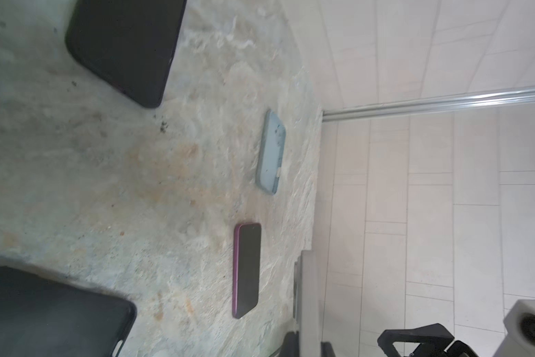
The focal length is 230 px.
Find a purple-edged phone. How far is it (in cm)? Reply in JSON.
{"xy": [247, 231], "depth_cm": 38.9}
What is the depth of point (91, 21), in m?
0.180
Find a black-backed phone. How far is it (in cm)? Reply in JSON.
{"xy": [123, 29], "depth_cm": 20.2}
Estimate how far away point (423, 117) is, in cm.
78.6
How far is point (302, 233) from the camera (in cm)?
68.8
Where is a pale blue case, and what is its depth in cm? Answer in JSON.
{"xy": [267, 175], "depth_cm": 46.0}
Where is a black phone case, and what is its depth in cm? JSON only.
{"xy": [52, 326], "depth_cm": 16.9}
